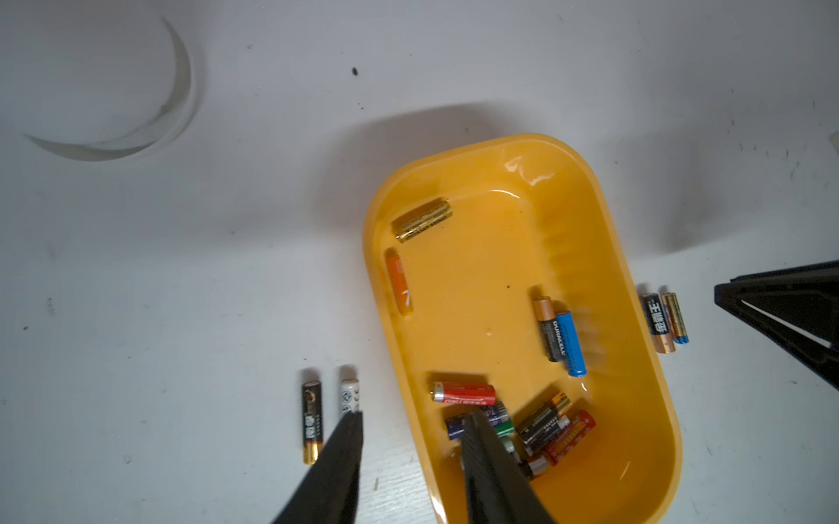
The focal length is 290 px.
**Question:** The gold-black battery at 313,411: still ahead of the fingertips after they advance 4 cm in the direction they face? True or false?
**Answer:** True

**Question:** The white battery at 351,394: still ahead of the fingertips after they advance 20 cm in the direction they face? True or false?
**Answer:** False

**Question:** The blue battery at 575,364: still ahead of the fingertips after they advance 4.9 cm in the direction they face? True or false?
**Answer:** True

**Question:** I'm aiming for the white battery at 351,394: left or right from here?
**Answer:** Left

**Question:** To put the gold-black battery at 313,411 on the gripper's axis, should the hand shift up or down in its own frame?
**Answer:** Down

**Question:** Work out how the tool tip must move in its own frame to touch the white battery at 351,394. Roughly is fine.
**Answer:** 5 cm to the left, 9 cm down, 8 cm forward

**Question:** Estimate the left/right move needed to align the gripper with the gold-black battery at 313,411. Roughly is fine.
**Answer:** 7 cm to the left

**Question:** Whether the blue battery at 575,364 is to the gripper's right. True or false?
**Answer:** True

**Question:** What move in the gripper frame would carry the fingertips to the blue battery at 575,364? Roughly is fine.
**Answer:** 13 cm to the right, 9 cm down, 11 cm forward

